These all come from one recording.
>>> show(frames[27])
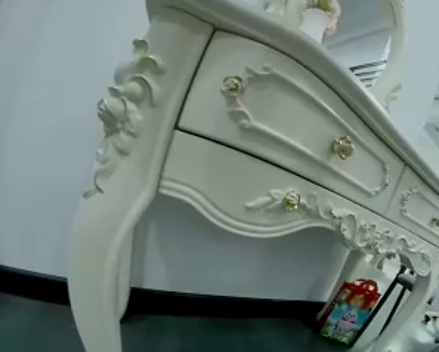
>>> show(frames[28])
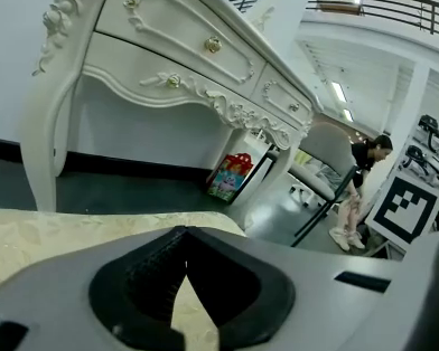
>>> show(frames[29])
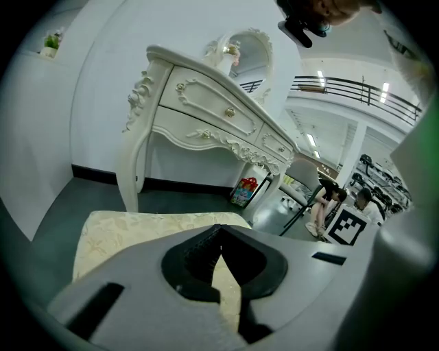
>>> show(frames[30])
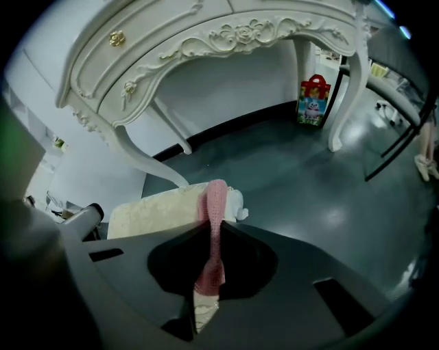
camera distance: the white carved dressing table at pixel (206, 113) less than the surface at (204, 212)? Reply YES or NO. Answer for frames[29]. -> YES.
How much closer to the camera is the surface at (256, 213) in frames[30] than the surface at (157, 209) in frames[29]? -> 15.8 cm.
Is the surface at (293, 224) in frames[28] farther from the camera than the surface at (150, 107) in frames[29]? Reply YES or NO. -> YES.
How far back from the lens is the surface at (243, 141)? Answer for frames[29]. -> 41.4 cm.
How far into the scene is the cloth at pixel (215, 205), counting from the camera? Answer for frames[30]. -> 10.1 cm.
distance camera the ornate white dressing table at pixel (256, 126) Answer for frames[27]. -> 25.0 cm.
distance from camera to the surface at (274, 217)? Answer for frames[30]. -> 41.8 cm.
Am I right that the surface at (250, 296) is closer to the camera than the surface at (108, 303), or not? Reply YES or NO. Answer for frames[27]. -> NO.
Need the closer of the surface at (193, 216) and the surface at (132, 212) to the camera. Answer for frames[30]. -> The surface at (193, 216).
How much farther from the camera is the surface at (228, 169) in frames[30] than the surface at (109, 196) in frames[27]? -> 39.0 cm.
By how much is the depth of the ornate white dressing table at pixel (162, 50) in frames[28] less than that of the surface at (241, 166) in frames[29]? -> 85.3 cm.
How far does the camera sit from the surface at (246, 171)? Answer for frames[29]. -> 102.4 cm.
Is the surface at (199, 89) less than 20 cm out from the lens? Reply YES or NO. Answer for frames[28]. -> NO.
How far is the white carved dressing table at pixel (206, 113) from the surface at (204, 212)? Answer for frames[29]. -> 72.0 cm.
